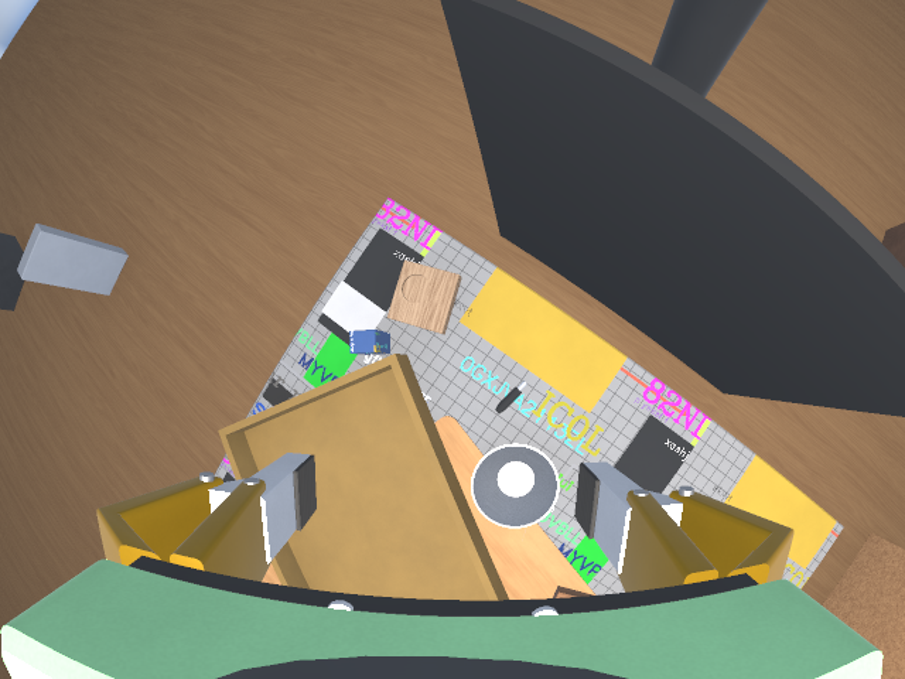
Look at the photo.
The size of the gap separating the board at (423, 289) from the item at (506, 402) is 9.3 centimeters.
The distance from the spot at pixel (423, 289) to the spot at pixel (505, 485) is 23.0 centimeters.
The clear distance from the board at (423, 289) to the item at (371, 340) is 1.5 centimeters.
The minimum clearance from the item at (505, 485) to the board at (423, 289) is 13.1 centimeters.
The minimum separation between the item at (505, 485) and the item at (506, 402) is 4.0 centimeters.
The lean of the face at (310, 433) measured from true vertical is 90°.
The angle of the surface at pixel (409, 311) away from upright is 90°.
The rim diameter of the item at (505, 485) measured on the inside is 8.5 centimeters.
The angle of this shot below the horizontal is 80°.
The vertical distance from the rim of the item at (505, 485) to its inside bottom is 3.2 centimeters.
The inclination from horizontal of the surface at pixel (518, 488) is 2°.
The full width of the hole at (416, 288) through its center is 3.2 centimeters.
